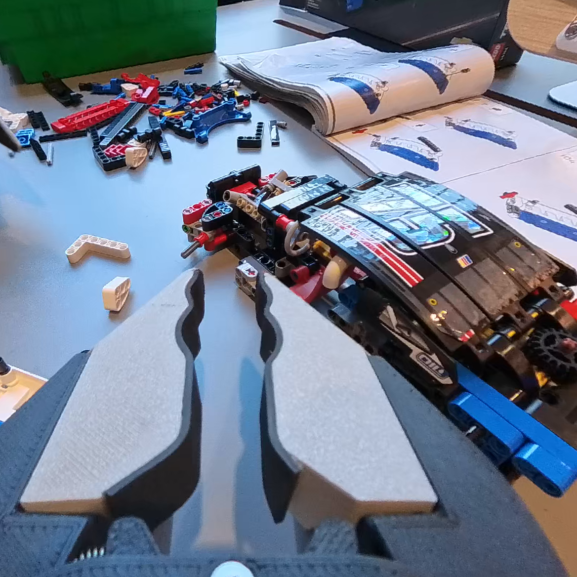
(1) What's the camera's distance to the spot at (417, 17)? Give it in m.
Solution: 0.579 m
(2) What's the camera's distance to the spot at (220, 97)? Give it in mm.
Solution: 451 mm
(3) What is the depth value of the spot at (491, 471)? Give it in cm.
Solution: 7.3 cm
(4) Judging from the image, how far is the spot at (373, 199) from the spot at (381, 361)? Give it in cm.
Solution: 12.2 cm
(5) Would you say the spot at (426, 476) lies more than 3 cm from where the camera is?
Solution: yes
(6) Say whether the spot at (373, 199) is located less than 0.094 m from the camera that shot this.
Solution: no
